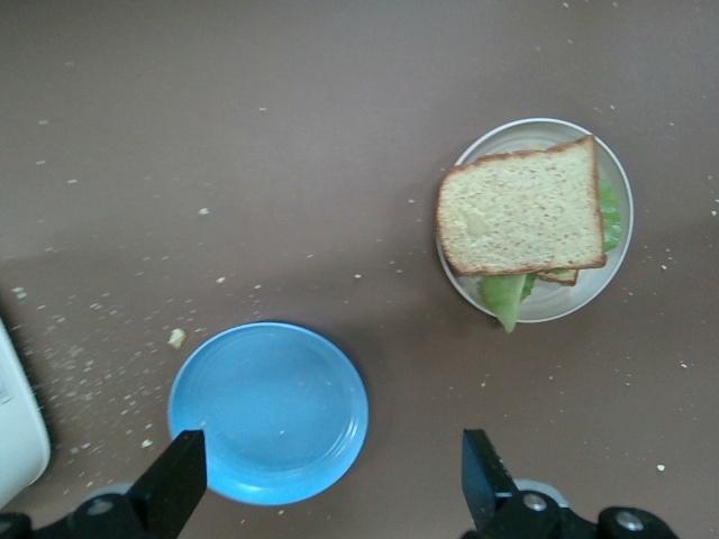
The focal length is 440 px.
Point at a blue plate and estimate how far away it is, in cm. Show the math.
Position in the image: (275, 395)
Endpoints: (217, 335), (325, 489)
Apparent size = √((325 - 217)² + (489 - 335)²) = 188 px
Actual size ≈ 19.7 cm
Depth = focal length × actual size / apparent size = 440 × 19.7 / 188 = 46.1 cm
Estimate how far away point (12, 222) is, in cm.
41.3
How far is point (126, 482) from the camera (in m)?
0.464
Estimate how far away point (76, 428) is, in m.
0.450
